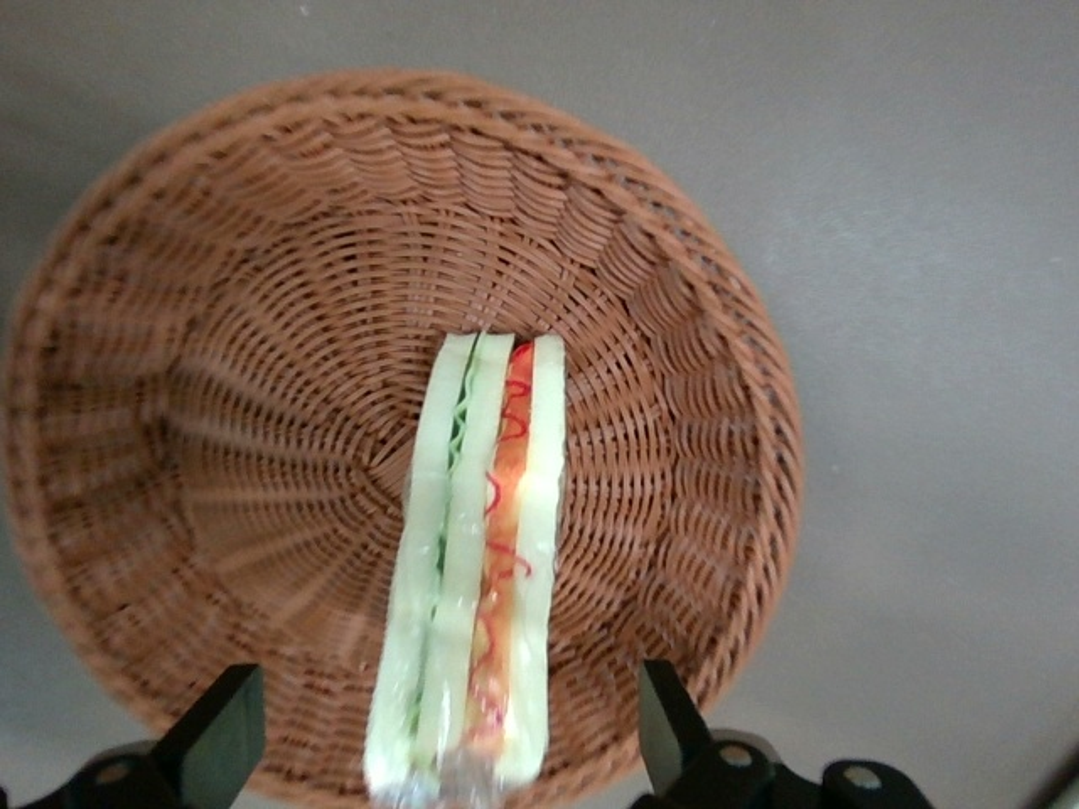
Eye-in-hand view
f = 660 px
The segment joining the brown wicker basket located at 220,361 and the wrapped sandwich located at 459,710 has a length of 17.2 centimeters.
